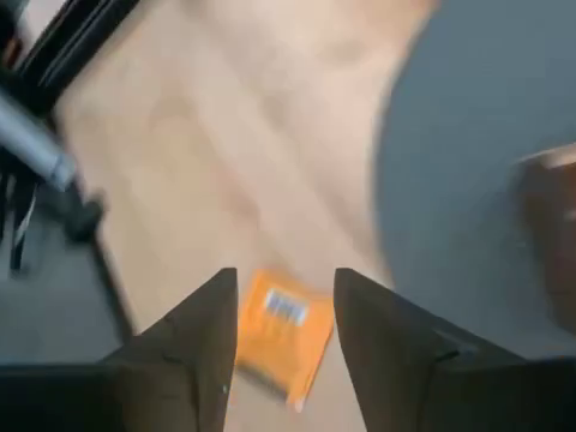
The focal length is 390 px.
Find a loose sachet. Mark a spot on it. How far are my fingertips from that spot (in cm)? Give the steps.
Where the fingertips would meet: at (291, 284), depth ≈ 10.9 cm
Loose sachet: at (285, 330), depth ≈ 26.2 cm
Ahead = object depth − fingertip depth = 26.2 − 10.9 = 15.3 cm
Right of the fingertips ≈ 1.0 cm
Down from the fingertips ≈ 5.7 cm
Distance = √(ahead² + right² + down²) = √(15.3² + 1.0² + 5.7²) = 16.4 cm
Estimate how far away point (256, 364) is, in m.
0.269
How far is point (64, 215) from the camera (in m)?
0.401
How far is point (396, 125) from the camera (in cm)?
24.9
